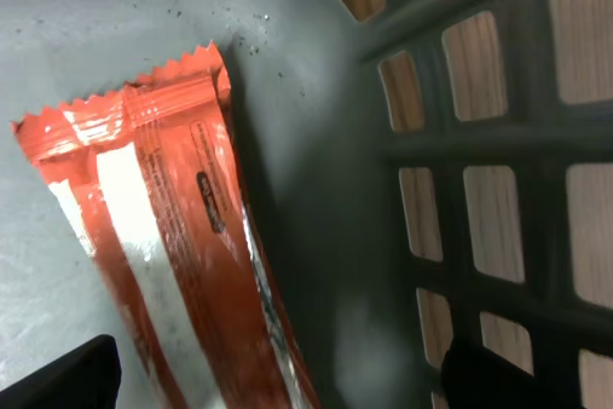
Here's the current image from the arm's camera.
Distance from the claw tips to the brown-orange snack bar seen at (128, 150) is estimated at 2 in.
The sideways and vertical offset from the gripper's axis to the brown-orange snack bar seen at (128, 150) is 1 in left and 2 in up.
